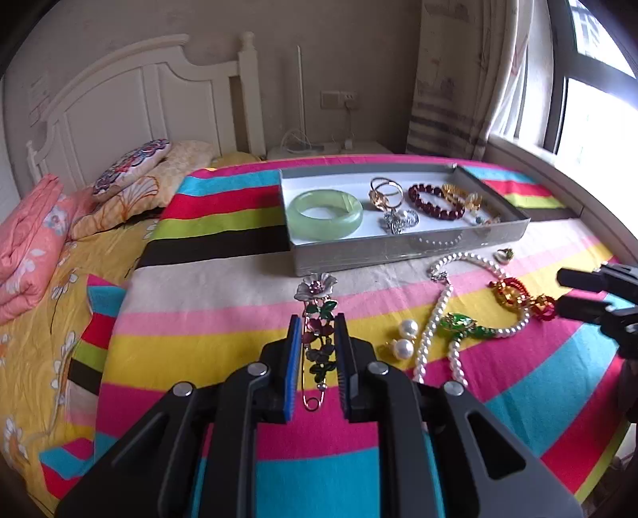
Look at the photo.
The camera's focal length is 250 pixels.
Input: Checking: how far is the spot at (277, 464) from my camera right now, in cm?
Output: 9.8 cm
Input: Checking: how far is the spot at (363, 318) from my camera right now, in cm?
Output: 17.1 cm
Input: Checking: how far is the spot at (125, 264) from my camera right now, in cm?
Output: 46.9 cm
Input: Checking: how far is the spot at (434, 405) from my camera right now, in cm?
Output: 6.5 cm
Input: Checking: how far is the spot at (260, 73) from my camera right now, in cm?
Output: 79.6 cm
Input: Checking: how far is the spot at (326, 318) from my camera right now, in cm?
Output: 12.6 cm
